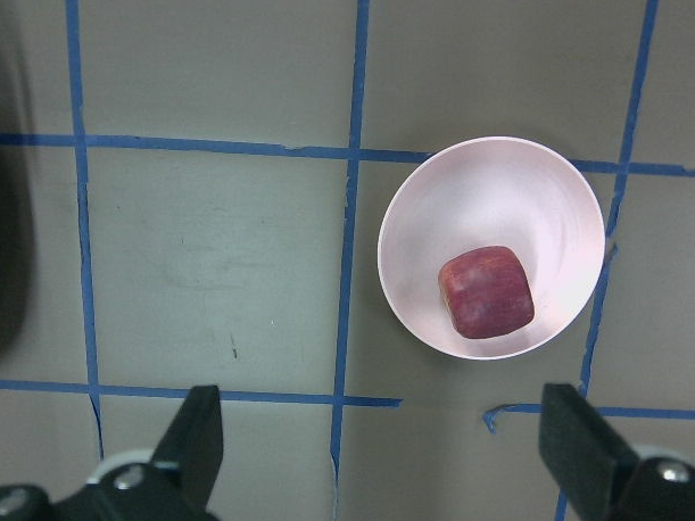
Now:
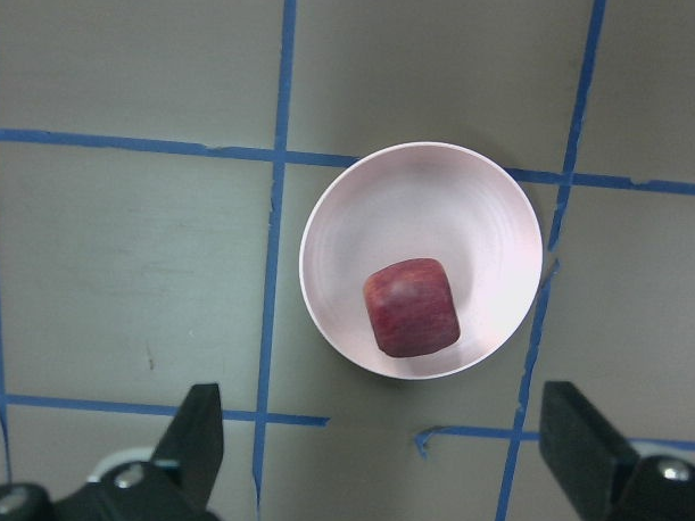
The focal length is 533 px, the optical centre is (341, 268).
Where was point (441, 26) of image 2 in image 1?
[507, 27]
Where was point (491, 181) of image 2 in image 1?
[555, 172]
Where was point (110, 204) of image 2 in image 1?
[197, 204]
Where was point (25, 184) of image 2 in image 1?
[117, 188]
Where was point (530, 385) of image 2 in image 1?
[591, 363]
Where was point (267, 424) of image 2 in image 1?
[344, 407]
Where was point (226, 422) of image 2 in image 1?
[305, 406]
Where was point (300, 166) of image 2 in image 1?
[374, 163]
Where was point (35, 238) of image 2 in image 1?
[126, 238]
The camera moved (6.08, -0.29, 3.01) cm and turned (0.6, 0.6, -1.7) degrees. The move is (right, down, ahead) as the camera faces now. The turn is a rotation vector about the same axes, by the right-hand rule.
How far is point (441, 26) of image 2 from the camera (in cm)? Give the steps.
In image 1: (507, 27)
Lens distortion: small
Corrected for the turn = (507, 27) rotated by (-0.6, -0.6, 1.7) degrees = (507, 39)
Disparity in x = 507 - 441 = 66 px
Pixels from centre = 507 - 341 = 166 px
Depth = (focal length * move right - pixels from centre * move ahead) / disparity = (533 * 6.08 - 166 * 3.01) / 66 = (3240.64 - 499.66) / 66 = 2740.98 / 66 = 41.5 cm
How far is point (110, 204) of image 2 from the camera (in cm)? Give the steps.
In image 1: (197, 204)
Lens distortion: small
Corrected for the turn = (197, 204) rotated by (-0.6, -0.6, 1.7) degrees = (193, 205)
Disparity in x = 193 - 110 = 83 px
Pixels from centre = 193 - 341 = -148 px
Depth = (focal length * move right - pixels from centre * move ahead) / disparity = (533 * 6.08 - (-148) * 3.01) / 83 = (3240.64 - (-445.48)) / 83 = 3686.12 / 83 = 44.4 cm
